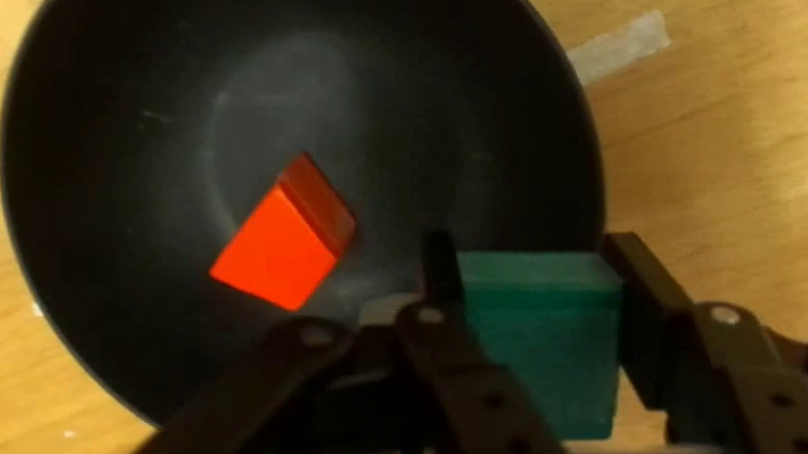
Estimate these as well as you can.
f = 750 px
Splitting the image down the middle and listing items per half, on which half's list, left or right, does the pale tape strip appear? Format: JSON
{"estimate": "right"}
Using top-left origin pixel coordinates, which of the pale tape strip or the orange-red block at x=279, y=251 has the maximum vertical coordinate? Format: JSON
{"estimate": "the orange-red block"}
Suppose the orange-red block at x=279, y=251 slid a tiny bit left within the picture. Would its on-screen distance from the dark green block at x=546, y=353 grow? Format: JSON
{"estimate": "yes"}
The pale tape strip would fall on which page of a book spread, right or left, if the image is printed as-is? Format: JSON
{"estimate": "right"}
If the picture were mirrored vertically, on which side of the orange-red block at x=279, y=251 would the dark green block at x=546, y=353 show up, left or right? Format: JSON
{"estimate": "right"}
